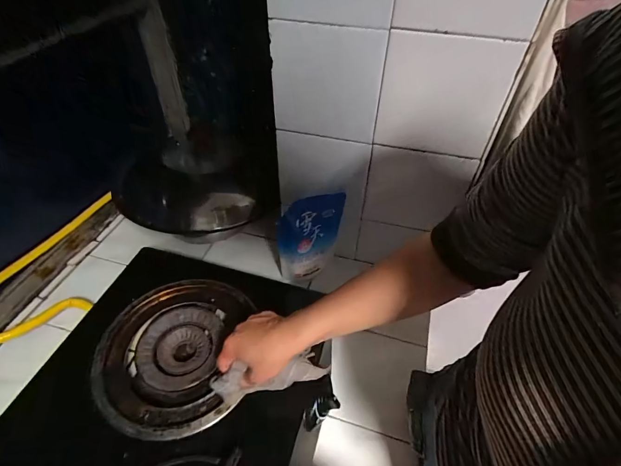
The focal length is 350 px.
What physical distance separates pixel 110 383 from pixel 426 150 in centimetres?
52.6

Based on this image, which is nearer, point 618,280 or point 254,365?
point 618,280

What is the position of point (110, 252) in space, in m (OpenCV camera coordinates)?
(-0.398, 0.038, 0.700)

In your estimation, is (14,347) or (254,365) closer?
(254,365)

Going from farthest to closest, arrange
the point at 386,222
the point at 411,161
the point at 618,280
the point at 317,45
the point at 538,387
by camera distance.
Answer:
the point at 386,222 → the point at 411,161 → the point at 317,45 → the point at 538,387 → the point at 618,280

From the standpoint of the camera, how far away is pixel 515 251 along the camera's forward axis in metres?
0.311

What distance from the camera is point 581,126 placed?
0.205m

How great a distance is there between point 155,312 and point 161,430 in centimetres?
17.4

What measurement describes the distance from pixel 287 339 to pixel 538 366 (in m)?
0.254

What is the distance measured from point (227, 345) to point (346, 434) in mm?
220

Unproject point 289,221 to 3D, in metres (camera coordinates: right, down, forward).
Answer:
(-0.033, -0.019, 0.555)

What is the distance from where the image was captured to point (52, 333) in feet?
1.921

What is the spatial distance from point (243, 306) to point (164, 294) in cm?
12.6

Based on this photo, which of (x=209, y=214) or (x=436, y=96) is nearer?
(x=436, y=96)

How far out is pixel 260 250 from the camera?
28.38 inches

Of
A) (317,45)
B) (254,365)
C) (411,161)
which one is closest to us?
(254,365)

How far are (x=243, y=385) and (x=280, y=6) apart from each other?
500 mm

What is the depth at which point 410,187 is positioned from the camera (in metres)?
0.553

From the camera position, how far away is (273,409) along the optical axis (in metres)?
0.517

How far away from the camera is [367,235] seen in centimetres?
65.7

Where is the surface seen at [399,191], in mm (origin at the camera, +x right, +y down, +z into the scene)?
(143, -66, 565)

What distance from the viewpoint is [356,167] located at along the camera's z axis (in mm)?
554

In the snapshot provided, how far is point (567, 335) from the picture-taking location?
0.643 feet
